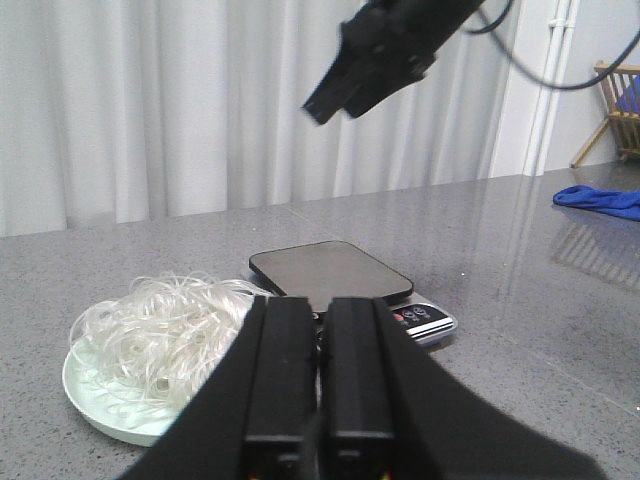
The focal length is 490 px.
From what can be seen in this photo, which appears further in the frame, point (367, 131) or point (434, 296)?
point (367, 131)

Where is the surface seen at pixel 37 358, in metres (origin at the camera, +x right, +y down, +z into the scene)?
(-0.233, 0.116, 0.407)

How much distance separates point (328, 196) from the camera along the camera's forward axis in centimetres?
93.0

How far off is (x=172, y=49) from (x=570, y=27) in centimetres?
88.3

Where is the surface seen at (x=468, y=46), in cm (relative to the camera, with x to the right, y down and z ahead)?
(30.4, -35.2, 101.6)

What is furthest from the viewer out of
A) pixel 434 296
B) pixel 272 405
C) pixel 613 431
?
pixel 434 296

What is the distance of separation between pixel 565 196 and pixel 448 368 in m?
0.692

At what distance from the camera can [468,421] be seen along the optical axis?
0.226ft

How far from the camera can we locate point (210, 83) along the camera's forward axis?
28.79 inches

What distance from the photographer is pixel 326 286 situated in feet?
1.587

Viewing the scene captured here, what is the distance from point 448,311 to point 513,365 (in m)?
0.099

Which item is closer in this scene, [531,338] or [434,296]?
[531,338]

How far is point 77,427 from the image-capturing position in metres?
0.336

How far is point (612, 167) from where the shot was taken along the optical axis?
1.354 meters

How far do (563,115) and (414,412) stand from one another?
1.321m

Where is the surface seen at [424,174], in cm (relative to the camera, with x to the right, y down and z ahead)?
(22.5, -9.4, 106.7)

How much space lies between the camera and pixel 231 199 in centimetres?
82.7

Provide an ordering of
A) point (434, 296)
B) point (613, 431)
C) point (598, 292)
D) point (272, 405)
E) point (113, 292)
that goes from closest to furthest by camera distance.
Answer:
point (272, 405), point (613, 431), point (113, 292), point (434, 296), point (598, 292)

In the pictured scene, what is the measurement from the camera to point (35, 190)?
2.130 feet

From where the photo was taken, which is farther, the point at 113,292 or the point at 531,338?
the point at 113,292

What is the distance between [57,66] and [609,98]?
1.281m

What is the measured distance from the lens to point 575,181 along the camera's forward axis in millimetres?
1172

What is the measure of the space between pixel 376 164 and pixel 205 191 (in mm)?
364
